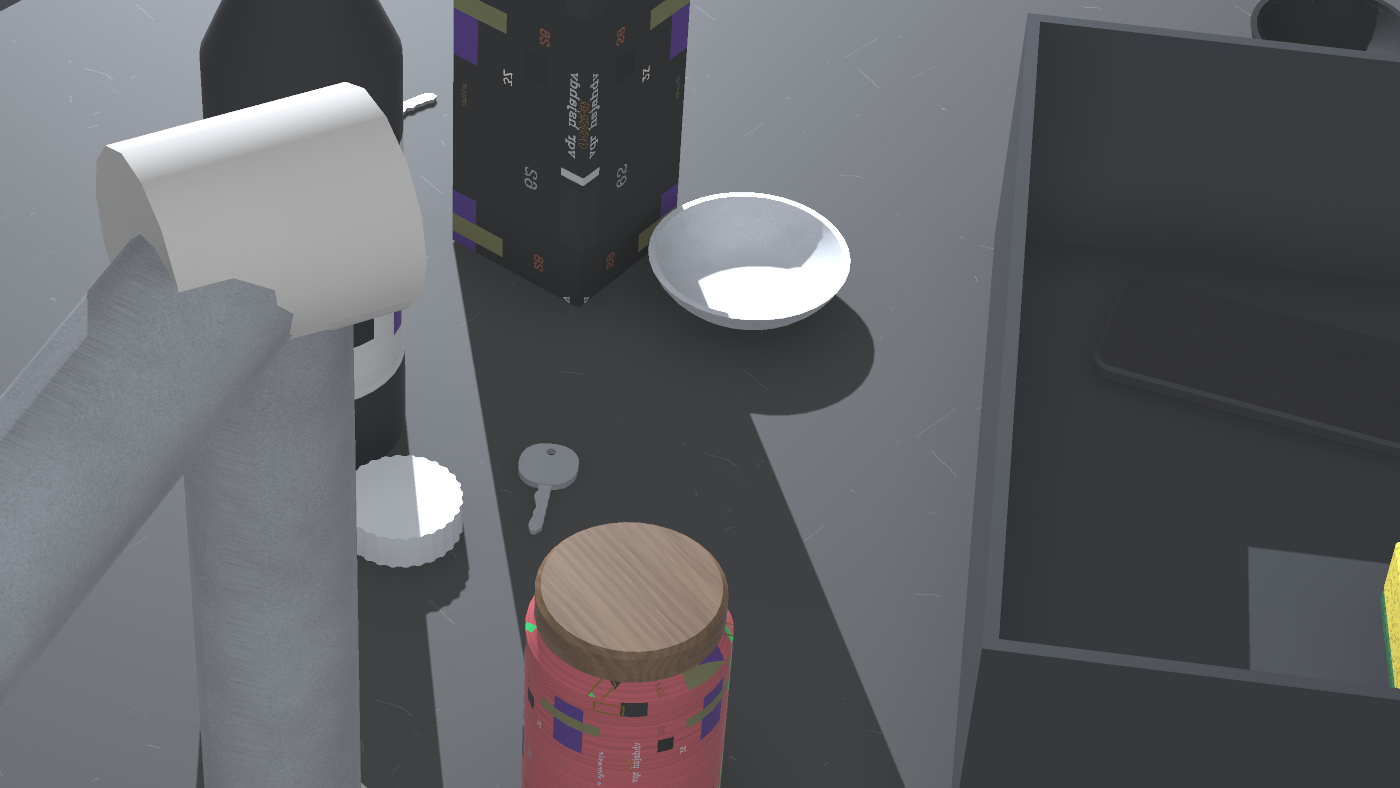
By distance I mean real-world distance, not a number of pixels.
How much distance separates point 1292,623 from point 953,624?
0.135 meters

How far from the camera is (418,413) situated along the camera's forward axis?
4.365 feet

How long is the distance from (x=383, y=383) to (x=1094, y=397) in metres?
0.304

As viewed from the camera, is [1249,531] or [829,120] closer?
[1249,531]

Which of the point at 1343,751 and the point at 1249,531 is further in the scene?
the point at 1249,531

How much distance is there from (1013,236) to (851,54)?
313 mm

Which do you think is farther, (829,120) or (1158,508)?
(829,120)

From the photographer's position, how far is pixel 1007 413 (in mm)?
1170

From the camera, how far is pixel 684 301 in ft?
4.460

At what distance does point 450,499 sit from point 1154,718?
0.319m

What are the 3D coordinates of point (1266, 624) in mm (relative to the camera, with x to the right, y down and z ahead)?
(224, 91, 1261)

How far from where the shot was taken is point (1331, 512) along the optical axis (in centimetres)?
131.2

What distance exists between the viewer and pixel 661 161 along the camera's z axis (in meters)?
1.388

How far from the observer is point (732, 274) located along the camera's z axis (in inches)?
55.26

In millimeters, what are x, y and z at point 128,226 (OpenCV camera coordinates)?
(-145, -43, 811)

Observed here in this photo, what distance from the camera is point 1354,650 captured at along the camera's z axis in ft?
4.111

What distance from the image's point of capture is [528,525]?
128.1 cm
